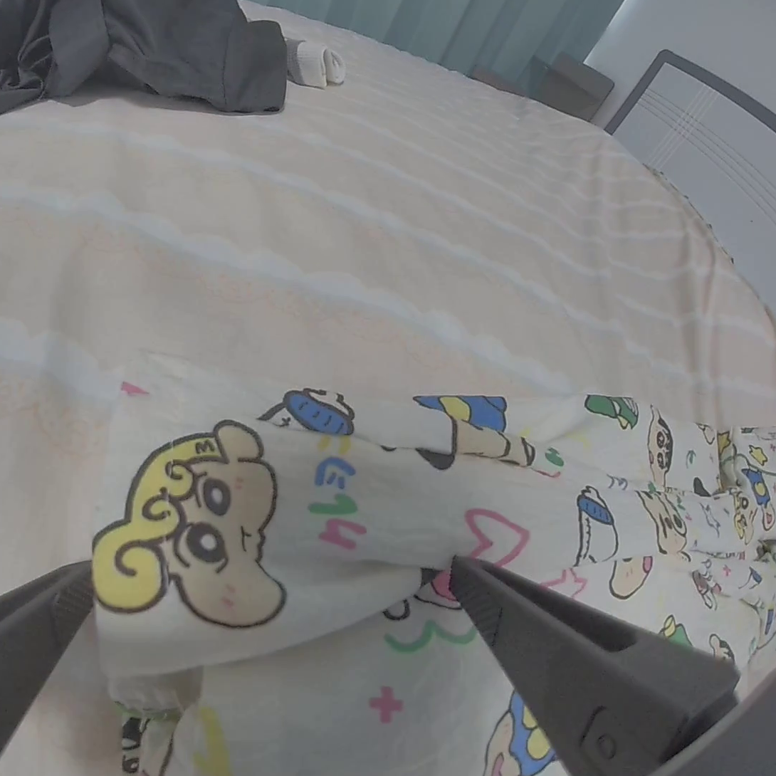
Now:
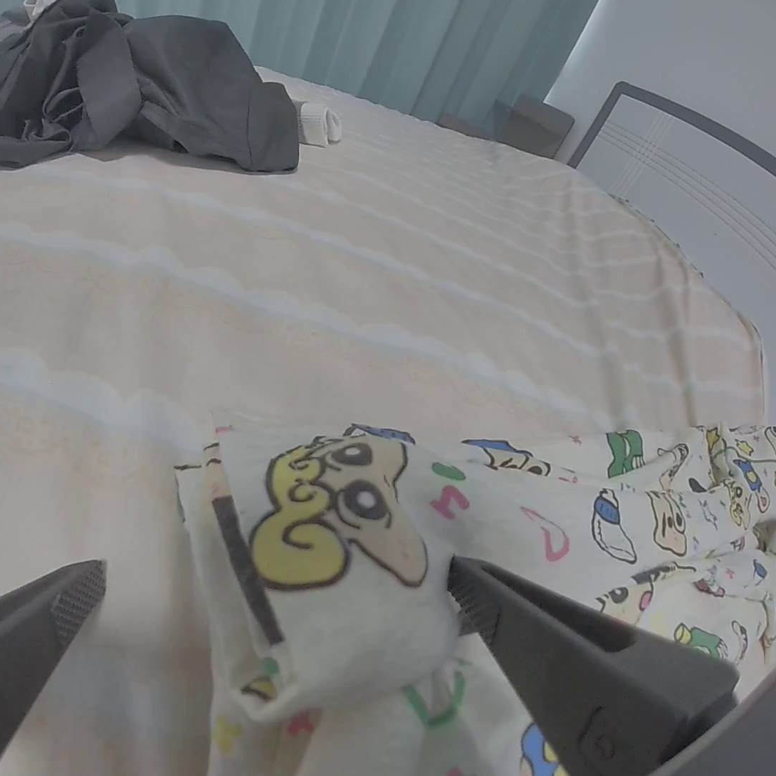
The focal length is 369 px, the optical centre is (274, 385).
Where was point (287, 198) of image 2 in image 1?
[260, 139]
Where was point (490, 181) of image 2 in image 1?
[512, 136]
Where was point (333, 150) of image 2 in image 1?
[332, 92]
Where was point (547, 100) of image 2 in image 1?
[588, 61]
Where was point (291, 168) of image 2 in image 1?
[274, 108]
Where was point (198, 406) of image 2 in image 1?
[101, 352]
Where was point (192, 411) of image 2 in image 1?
[94, 358]
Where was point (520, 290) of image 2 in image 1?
[518, 250]
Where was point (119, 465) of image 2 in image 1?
[16, 407]
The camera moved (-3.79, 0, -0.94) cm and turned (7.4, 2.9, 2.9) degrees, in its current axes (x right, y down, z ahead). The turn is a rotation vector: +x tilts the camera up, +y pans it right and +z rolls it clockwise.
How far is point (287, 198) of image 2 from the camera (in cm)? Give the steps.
In image 1: (260, 139)
Lens distortion: too large to triangulate
Estimated depth ≈ 24.8 cm
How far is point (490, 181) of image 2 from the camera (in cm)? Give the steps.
In image 1: (512, 136)
Lens distortion: too large to triangulate
Estimated depth ≈ 55.4 cm
